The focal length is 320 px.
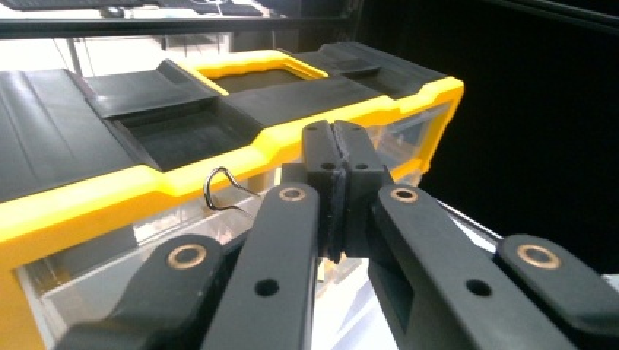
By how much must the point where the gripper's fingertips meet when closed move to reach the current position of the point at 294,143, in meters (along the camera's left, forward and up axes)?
(0.014, 0.080, 0.014)

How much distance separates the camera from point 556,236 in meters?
1.253

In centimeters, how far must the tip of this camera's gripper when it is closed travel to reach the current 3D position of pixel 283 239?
4.8

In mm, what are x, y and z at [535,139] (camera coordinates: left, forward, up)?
(-860, 1198, 137)

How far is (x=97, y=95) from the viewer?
19.7 cm

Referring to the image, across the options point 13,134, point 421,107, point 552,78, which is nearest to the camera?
point 13,134

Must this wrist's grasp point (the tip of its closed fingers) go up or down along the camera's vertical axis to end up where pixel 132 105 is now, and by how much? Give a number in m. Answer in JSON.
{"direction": "up", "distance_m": 0.038}

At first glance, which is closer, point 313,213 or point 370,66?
point 313,213

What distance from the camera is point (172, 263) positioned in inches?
2.41

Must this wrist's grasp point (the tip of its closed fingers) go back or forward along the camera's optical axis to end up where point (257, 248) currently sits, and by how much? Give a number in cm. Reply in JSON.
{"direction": "back", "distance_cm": 4.5}

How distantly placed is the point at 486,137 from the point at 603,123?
36.2 centimetres

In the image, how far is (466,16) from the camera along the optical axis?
123.4cm

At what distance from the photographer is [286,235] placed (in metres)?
0.066

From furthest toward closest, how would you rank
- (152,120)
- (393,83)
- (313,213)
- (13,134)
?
(393,83)
(152,120)
(13,134)
(313,213)

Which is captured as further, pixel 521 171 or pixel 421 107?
pixel 521 171

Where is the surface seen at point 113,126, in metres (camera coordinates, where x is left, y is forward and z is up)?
(0.105, 0.168, 0.026)

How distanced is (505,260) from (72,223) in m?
0.140

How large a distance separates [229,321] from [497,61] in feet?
4.739

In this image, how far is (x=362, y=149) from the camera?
10.2 centimetres

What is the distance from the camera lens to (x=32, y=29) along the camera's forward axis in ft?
3.140

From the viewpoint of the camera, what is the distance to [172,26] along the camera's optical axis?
1.241m

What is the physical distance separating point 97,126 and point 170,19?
1280 millimetres

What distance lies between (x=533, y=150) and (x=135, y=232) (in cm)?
142.9

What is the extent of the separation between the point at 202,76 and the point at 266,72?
0.266 ft

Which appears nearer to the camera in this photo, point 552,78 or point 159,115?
point 159,115

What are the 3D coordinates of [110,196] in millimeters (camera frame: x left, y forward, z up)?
(81, 127, -8)

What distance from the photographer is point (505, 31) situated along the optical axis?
1.153m
